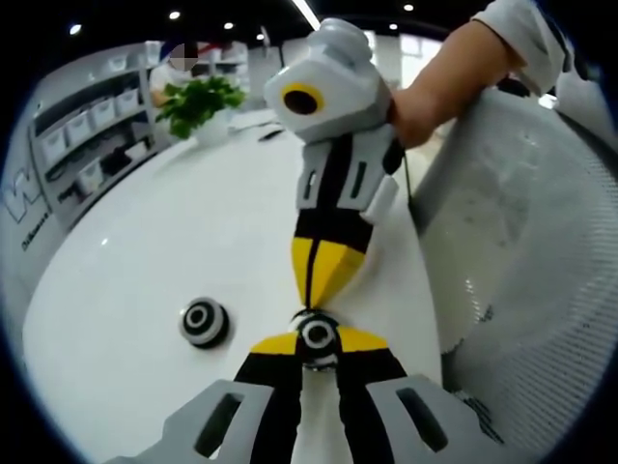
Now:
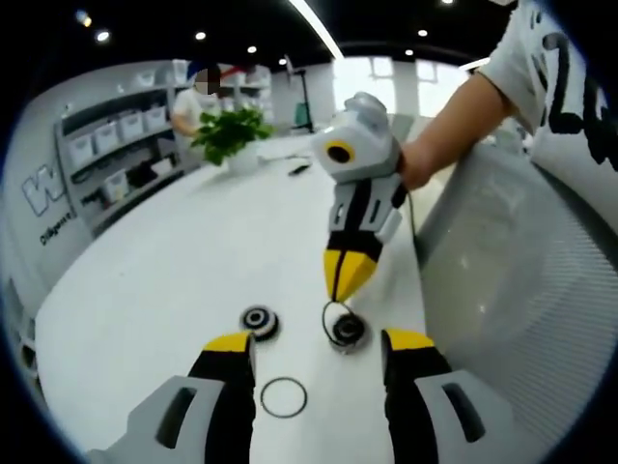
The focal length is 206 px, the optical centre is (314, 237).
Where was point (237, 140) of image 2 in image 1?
[204, 109]
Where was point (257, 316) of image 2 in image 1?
[199, 315]
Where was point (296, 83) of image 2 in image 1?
[273, 56]
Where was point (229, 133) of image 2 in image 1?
[195, 103]
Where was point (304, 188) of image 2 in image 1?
[276, 155]
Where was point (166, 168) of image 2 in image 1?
[140, 152]
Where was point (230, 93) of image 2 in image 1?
[205, 70]
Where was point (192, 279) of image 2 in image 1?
[142, 267]
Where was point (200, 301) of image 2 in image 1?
[146, 293]
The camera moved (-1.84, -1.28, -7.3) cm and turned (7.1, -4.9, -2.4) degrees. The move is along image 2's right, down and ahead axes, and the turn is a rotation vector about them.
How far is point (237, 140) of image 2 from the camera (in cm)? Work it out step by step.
Match in image 1: (204, 109)
Lens distortion: too large to triangulate
Depth by eye ≈ 69.4 cm
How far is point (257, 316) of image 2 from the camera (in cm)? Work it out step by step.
Match in image 1: (199, 315)
Lens distortion: too large to triangulate
Depth by eye ≈ 20.8 cm
